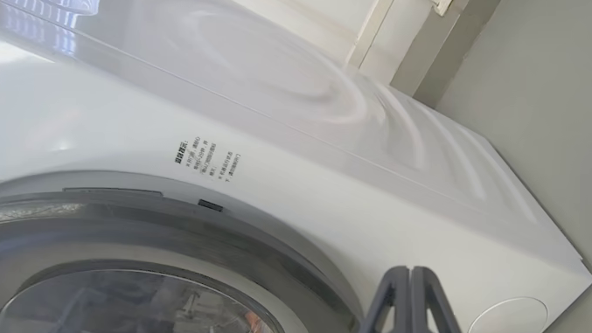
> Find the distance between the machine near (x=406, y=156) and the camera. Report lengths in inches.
Approximately 19 in.
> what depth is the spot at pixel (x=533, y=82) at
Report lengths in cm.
The camera is 68 cm from the spot at pixel (x=533, y=82).
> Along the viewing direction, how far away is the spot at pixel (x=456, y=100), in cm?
That's 93 cm.
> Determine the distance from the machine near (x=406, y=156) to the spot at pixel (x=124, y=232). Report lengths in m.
Approximately 0.28 m.
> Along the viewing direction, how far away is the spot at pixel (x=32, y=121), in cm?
Its depth is about 36 cm.
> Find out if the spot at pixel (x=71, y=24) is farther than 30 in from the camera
nope
